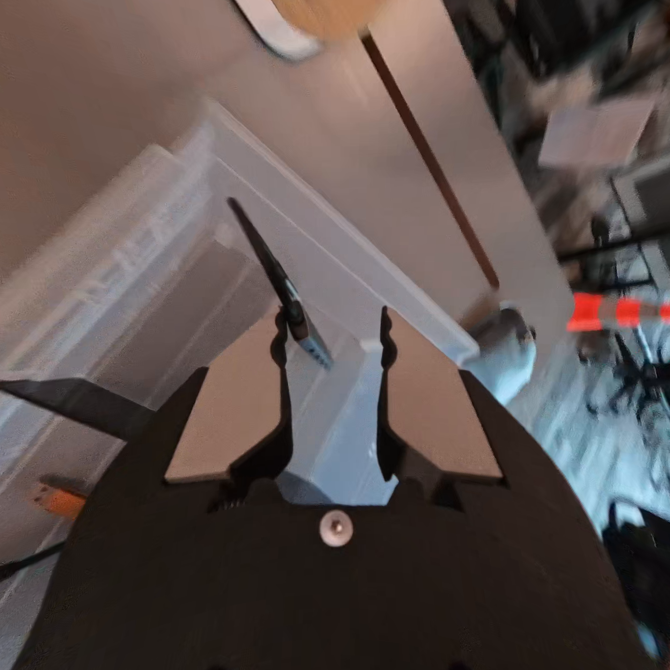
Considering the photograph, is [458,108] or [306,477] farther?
[458,108]

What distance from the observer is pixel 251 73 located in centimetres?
24.3

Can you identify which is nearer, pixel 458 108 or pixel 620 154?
pixel 458 108

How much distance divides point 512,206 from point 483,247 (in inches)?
4.02

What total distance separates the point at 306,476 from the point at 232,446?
199 millimetres

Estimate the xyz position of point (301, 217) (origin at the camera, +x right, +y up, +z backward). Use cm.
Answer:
(-2.0, 6.8, -16.3)

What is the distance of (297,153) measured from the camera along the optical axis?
258mm

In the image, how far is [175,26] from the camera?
21.7 cm

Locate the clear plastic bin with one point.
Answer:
[326, 253]

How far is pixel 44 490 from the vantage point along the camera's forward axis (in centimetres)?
16.1

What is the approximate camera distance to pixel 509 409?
1597 millimetres

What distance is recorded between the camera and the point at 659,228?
1.479ft

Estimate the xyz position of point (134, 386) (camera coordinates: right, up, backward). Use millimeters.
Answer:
(-135, -35, -190)

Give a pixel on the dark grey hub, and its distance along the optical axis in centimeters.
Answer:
(286, 293), 12.4 centimeters

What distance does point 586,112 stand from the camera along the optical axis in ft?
5.060

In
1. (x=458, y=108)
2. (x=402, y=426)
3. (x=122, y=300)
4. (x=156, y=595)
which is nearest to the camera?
(x=156, y=595)

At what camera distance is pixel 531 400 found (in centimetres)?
171.0

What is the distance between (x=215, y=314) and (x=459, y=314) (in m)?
0.279

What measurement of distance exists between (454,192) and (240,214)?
0.306 meters
